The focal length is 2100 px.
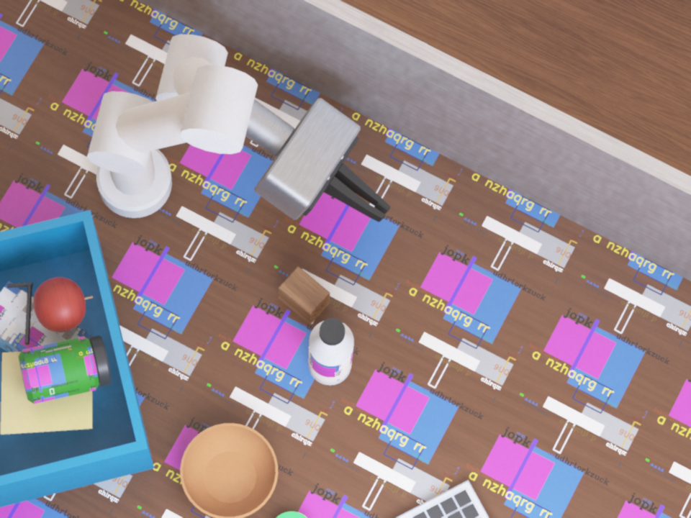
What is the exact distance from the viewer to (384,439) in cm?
256.8

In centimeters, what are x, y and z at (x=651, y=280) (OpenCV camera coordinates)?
(38.4, 2.8, 263.5)

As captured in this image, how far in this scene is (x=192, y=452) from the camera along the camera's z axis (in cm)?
253.1

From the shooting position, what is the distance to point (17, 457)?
2.55m

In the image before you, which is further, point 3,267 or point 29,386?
point 3,267

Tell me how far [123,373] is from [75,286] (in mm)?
118

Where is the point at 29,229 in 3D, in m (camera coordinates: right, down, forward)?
(-0.377, -0.036, 2.509)

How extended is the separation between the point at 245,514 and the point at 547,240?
0.52m

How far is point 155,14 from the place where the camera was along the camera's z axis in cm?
272.3

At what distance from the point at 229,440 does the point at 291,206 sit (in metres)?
0.30

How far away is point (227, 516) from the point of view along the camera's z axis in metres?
2.51

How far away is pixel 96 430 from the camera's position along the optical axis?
100.77 inches

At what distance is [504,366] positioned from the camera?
259.8 cm

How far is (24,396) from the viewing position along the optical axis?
248.6cm

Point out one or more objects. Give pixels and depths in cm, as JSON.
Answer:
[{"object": "block", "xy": [304, 295], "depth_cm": 256.5}, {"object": "hex key", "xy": [28, 306], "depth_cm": 251.0}]

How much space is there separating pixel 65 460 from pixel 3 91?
1.737 feet
